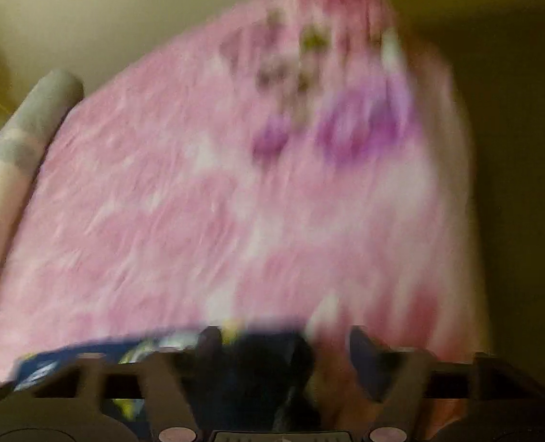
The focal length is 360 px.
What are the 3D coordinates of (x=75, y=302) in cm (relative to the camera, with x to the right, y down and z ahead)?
(-24.6, 9.7, 39.3)

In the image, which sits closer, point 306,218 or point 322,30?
point 306,218

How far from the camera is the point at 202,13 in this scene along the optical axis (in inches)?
54.56

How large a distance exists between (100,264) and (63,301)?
88mm

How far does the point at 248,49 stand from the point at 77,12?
1378 mm

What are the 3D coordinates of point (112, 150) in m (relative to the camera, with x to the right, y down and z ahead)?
(-0.281, -0.127, 0.585)

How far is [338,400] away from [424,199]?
0.145 metres

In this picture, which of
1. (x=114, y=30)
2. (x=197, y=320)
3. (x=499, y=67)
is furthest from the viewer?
(x=114, y=30)

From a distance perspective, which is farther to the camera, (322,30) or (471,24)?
(471,24)

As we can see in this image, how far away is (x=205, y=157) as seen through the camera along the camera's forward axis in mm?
402

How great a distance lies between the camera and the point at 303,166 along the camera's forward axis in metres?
0.312

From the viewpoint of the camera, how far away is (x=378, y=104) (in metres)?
0.310

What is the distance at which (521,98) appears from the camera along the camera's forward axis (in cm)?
88.2

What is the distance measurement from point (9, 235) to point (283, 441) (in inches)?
31.41

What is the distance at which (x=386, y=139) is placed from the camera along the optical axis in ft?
0.921

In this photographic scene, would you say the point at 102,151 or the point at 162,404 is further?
the point at 102,151

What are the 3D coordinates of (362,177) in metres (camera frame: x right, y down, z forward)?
(0.069, -0.035, 0.272)

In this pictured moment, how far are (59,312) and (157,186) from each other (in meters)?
0.215

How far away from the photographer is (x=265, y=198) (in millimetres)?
314

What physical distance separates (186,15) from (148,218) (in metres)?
1.373

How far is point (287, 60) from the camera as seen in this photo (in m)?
0.438

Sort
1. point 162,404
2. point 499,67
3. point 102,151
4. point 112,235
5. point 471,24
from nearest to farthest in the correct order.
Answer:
point 162,404, point 112,235, point 102,151, point 499,67, point 471,24

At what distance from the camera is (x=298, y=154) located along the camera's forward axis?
325mm
